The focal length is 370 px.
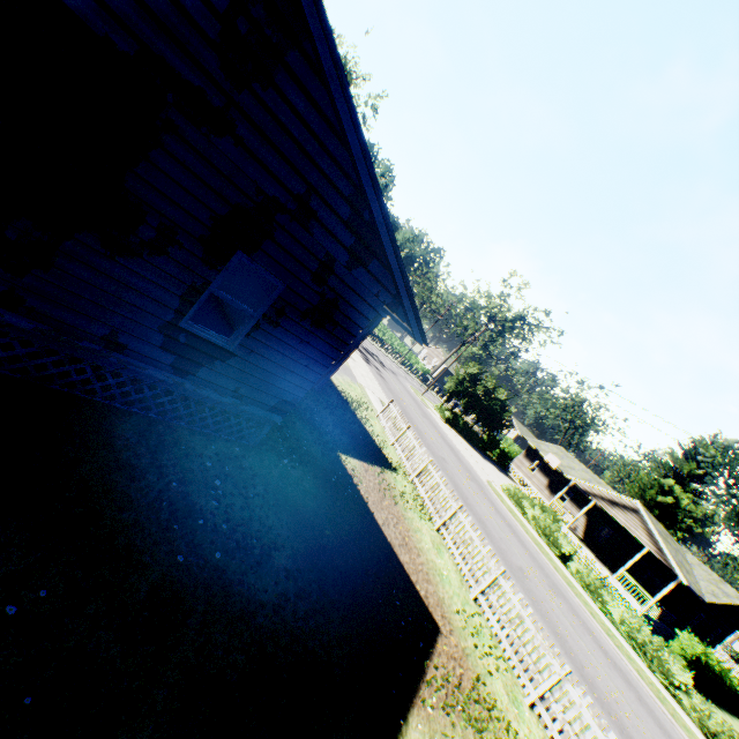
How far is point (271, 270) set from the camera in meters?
6.31

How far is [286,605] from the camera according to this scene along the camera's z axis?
18.7 feet

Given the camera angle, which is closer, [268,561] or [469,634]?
[268,561]

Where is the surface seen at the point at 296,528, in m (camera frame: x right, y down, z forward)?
(-1.46, 3.16, 7.35)

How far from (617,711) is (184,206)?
17.9 metres

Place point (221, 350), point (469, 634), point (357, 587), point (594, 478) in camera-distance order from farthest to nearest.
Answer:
point (594, 478) > point (469, 634) > point (357, 587) > point (221, 350)

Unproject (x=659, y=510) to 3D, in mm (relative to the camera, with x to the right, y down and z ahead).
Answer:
(33820, 16473, 43031)

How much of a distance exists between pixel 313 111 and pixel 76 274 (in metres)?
3.97

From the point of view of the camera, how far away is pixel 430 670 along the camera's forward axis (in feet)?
22.6

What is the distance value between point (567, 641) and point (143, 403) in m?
16.0

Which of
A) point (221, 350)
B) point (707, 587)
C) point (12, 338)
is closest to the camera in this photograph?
point (12, 338)

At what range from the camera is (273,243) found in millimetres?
6047

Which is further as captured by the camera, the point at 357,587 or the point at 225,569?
the point at 357,587

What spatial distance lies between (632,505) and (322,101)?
36223mm

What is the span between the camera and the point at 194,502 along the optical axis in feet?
19.7

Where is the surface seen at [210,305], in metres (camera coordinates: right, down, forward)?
(-4.83, -1.95, 11.25)

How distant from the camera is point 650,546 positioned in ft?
90.7

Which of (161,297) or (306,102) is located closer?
(306,102)

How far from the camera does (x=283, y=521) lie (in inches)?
285

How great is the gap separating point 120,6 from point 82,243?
2.62 m

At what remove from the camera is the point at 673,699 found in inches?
678

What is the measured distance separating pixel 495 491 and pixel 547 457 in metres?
17.2

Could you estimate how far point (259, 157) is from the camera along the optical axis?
5.26m
